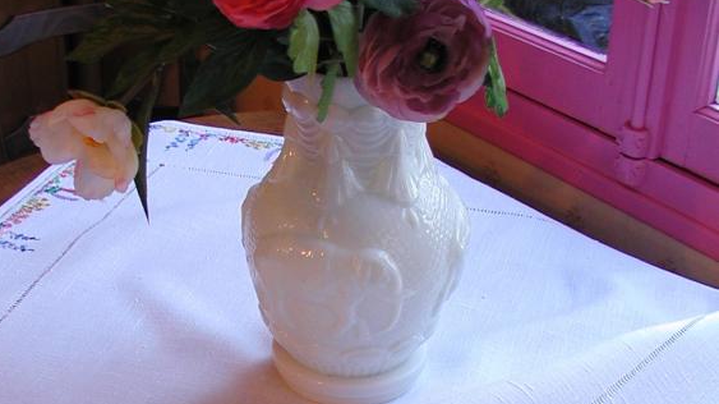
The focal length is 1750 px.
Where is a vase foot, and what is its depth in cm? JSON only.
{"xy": [348, 384], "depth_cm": 133.9}
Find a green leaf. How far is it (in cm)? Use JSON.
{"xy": [142, 134], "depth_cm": 116.1}
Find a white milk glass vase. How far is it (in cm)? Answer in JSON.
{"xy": [353, 247], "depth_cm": 124.9}
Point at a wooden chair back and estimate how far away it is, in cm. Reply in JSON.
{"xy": [1, 37], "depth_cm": 185.9}
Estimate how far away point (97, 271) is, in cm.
154.5
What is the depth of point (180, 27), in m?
1.16
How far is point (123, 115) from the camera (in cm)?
113.5
